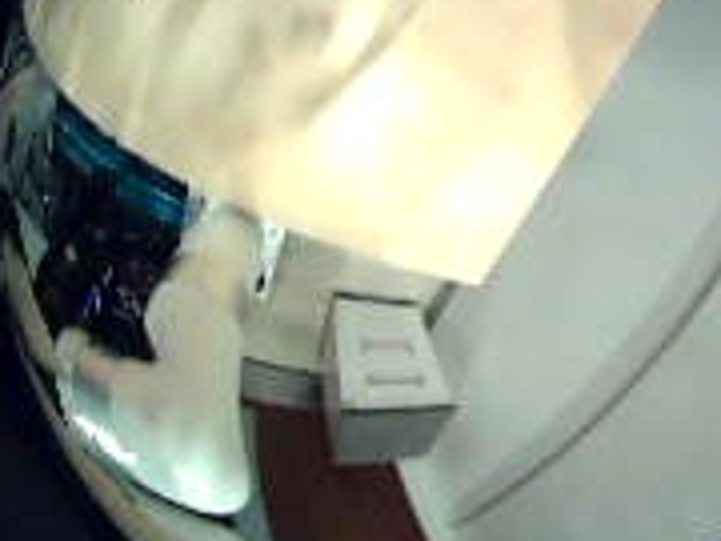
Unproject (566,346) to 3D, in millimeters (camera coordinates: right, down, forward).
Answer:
(539, 256, 737)

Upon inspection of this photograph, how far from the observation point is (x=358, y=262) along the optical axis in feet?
4.471

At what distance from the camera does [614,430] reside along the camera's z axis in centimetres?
55.9

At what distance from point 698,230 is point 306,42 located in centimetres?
81.0

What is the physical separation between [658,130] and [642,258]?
376 mm

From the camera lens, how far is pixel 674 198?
1.392 feet

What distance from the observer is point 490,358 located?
104.7cm

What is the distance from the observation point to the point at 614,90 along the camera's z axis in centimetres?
58.3

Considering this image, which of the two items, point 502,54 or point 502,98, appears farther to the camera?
point 502,98

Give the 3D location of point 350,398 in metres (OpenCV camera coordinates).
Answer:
(-0.061, 0.414, 1.057)

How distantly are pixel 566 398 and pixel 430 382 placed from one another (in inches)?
20.68

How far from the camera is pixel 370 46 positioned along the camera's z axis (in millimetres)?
252

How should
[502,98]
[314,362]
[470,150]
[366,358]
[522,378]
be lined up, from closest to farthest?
1. [502,98]
2. [470,150]
3. [522,378]
4. [366,358]
5. [314,362]

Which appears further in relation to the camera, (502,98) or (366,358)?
(366,358)

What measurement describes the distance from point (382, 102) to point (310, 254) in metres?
1.079

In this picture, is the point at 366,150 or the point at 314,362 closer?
the point at 366,150

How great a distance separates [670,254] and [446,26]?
2.300ft

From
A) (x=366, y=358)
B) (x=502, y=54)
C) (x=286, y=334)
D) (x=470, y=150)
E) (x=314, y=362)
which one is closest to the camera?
(x=502, y=54)

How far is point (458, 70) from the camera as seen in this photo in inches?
10.23

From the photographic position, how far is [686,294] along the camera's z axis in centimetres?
40.8

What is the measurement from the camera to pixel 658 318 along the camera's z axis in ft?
1.560

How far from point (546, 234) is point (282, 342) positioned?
136.8cm

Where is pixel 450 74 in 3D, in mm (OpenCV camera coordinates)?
(76, -200, 263)
